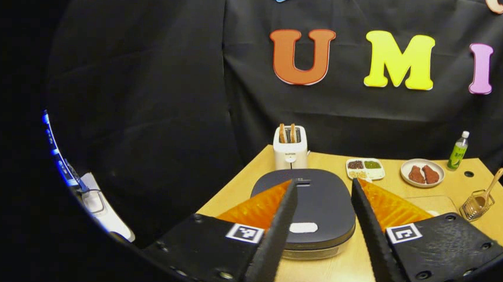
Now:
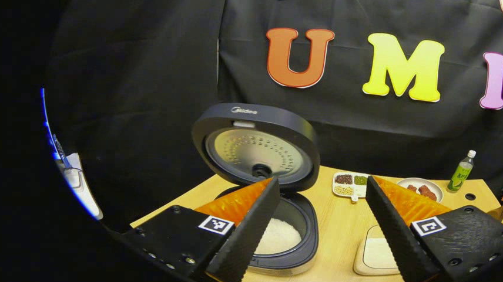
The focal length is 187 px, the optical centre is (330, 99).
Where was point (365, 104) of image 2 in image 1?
[367, 95]
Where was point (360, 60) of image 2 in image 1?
[360, 56]
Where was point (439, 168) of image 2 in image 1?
[438, 149]
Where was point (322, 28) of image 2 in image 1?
[324, 28]
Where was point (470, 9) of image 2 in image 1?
[458, 5]
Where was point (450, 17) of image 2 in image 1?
[439, 13]
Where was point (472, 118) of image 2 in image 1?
[464, 103]
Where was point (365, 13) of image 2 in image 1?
[362, 13]
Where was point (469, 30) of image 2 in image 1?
[456, 24]
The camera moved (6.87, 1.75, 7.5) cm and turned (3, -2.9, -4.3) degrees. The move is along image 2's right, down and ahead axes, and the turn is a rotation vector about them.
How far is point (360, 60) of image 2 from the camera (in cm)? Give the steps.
Same point in image 1: (360, 56)
Lens distortion: too large to triangulate
Depth ≈ 75.0 cm
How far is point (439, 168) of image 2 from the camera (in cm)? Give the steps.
Same point in image 1: (438, 149)
Lens distortion: too large to triangulate
Depth ≈ 70.9 cm
